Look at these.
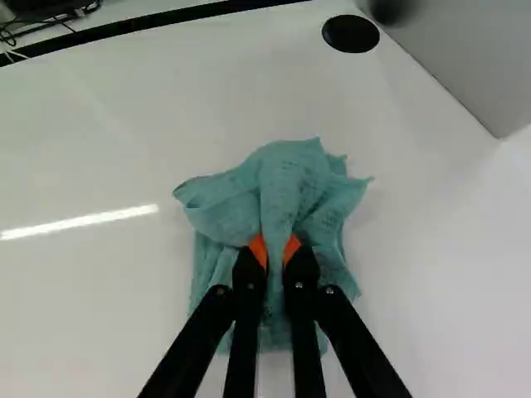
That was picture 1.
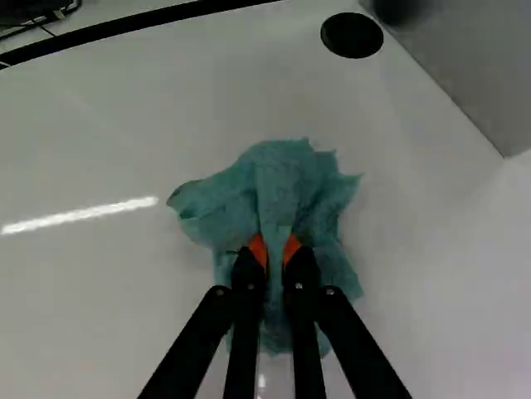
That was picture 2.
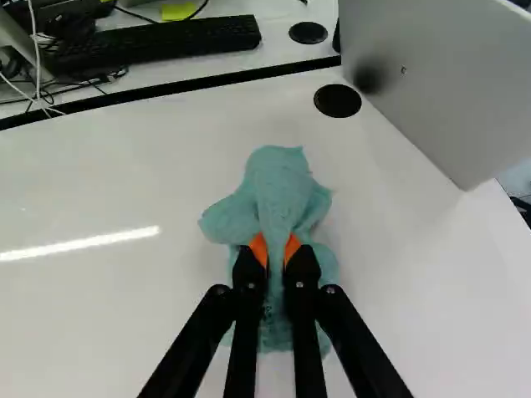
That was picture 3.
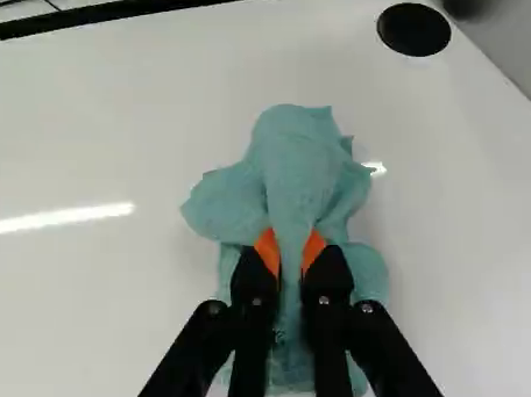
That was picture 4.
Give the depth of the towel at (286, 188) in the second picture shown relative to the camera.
0.156 metres
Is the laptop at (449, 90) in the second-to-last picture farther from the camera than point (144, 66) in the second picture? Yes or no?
no
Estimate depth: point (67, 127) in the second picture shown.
0.247 metres
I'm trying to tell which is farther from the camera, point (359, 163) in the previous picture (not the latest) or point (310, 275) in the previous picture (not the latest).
point (359, 163) in the previous picture (not the latest)
